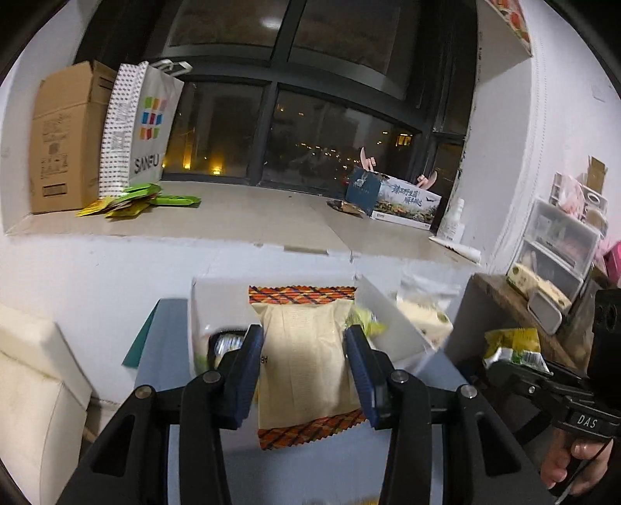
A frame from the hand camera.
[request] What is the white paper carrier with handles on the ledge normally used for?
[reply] Carrying purchased goods
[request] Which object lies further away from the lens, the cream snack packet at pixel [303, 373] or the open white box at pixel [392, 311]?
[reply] the open white box
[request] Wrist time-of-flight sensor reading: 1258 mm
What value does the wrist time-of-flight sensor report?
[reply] The wrist time-of-flight sensor reports 1258 mm.
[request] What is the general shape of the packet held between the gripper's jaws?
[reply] Roughly rectangular
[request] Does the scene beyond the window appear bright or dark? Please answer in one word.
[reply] Dark
